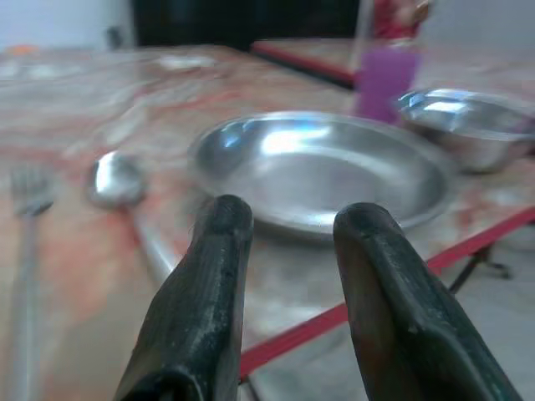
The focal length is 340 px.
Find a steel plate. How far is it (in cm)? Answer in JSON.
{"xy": [322, 171], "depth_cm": 29.9}
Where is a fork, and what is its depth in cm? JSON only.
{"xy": [28, 243], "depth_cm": 20.8}
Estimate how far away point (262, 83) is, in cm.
59.2
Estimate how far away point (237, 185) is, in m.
0.264
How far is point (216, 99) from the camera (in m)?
0.490
